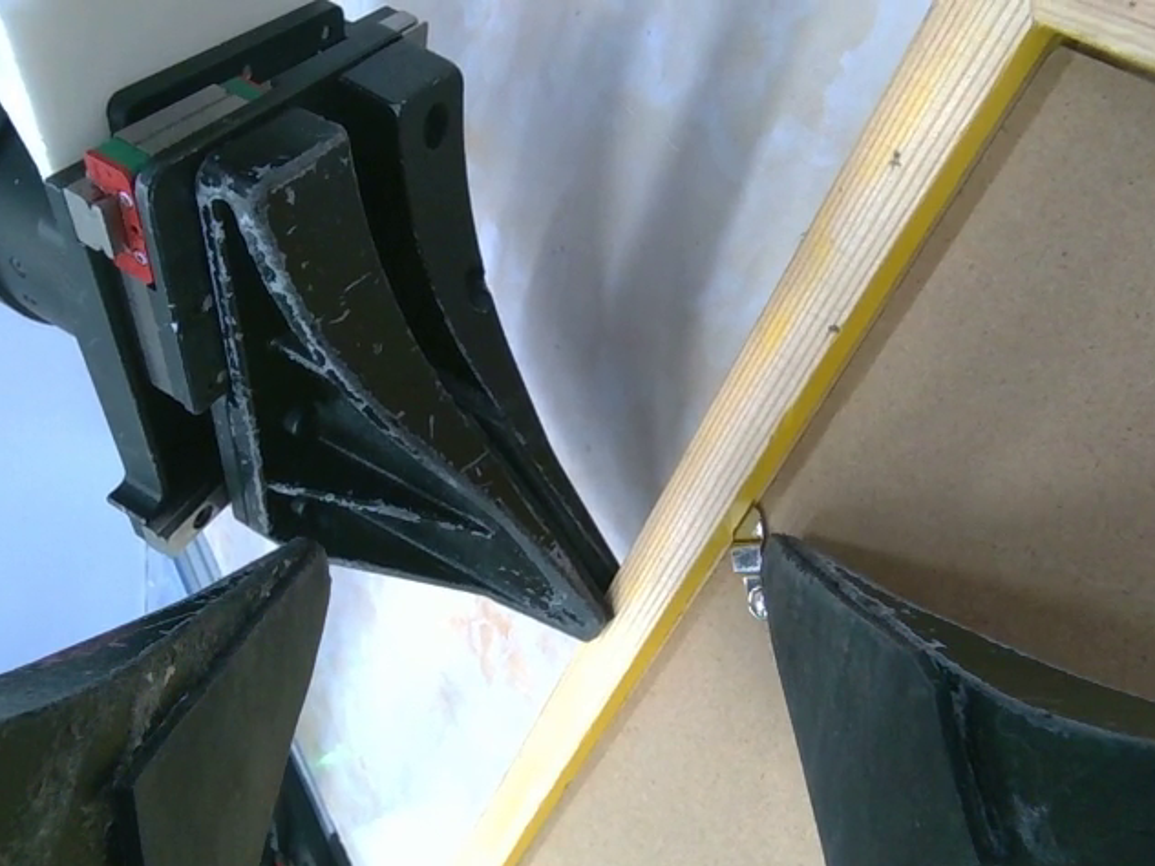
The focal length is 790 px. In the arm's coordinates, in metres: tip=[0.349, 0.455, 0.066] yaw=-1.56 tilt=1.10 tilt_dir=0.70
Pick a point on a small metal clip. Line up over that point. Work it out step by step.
Small metal clip: pixel (746, 552)
Going straight down, the gripper lands at: (703, 522)
Offset right in the image ≈ 0.020 m
Offset up in the image ≈ -0.001 m
Image right, in the arm's axes = (cos(yaw), sin(yaw)) = (cos(-1.56), sin(-1.56)) = (0.011, -1.000)
Image up, in the arm's axes = (-sin(yaw), cos(yaw)) = (1.000, 0.011)
Move = offset right × image right + offset up × image up = 0.020 × (0.011, -1.000) + (-0.001) × (1.000, 0.011) = (-0.001, -0.020) m
New position = tip + move = (0.349, 0.455) + (-0.001, -0.020) = (0.348, 0.435) m
Length of the move = √((-0.001)² + (-0.020)²) = 0.02002 m
Lined up to begin with (within 0.02 m)? 0.02002 ≥ 0.02, so no
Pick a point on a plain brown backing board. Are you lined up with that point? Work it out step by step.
Plain brown backing board: pixel (1064, 464)
Going straight down, the gripper lands at: (703, 522)
Offset right in the image ≈ 0.073 m
Offset up in the image ≈ 0.021 m
Image right, in the arm's axes = (cos(yaw), sin(yaw)) = (cos(-1.56), sin(-1.56)) = (0.011, -1.000)
Image up, in the arm's axes = (-sin(yaw), cos(yaw)) = (1.000, 0.011)
Move = offset right × image right + offset up × image up = 0.073 × (0.011, -1.000) + 0.021 × (1.000, 0.011) = (0.022, -0.073) m
New position = tip + move = (0.349, 0.455) + (0.022, -0.073) = (0.371, 0.382) m
Length of the move = √(0.022² + (-0.073)²) = 0.076 m
Lined up (within 0.02 m)? 0.076 ≥ 0.02, so no
